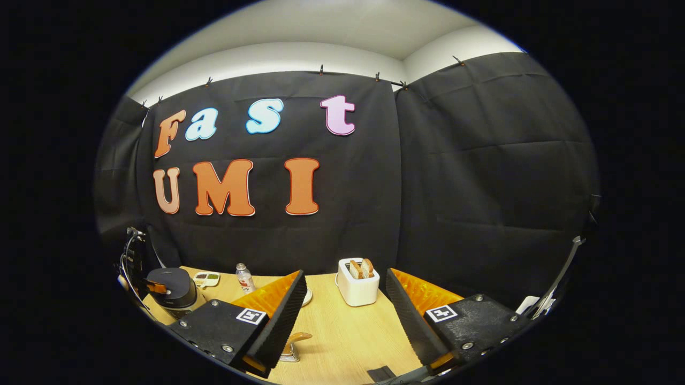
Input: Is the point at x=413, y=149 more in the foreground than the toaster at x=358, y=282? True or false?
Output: false
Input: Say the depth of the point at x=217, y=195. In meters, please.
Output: Estimated at 0.687 m.
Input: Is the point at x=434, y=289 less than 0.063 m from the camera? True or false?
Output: false
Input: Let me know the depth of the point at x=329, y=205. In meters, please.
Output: Maybe 0.857 m.
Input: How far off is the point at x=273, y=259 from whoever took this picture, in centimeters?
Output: Looks like 79.7 cm.
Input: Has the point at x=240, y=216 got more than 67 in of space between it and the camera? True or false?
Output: false
